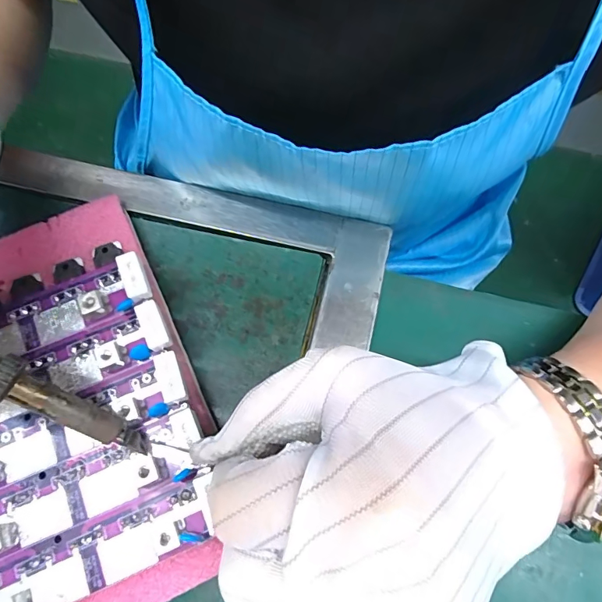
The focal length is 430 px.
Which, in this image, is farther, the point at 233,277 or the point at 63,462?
the point at 233,277

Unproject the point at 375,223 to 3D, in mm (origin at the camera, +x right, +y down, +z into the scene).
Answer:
(41, -42, 245)

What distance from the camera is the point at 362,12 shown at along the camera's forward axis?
17.3 centimetres

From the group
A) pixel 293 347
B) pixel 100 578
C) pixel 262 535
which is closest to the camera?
pixel 262 535

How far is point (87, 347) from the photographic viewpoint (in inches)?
7.99

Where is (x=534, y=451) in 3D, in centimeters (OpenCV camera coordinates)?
(7.1, 4.7, 13.1)

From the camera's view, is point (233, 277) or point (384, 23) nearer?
point (384, 23)

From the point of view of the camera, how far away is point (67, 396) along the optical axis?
0.16 meters

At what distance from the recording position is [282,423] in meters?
0.14

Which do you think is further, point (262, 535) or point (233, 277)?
point (233, 277)

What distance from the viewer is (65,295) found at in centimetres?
21.0

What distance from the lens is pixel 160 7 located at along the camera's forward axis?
7.04 inches

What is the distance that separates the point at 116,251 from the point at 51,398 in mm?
91

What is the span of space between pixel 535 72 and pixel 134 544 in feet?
0.81

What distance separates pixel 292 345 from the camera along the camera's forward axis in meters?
0.23

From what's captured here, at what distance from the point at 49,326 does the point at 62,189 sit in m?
0.09

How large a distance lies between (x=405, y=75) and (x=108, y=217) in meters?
0.16

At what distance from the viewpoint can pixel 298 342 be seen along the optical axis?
226 millimetres

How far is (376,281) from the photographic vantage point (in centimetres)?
23.4

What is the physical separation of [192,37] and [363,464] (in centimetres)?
18.1

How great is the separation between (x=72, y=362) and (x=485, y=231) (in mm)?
340

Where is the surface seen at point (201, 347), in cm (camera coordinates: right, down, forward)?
(-5.3, 2.6, 22.7)

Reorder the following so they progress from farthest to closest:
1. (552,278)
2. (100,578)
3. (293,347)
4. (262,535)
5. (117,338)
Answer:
(552,278) > (293,347) > (117,338) > (100,578) > (262,535)
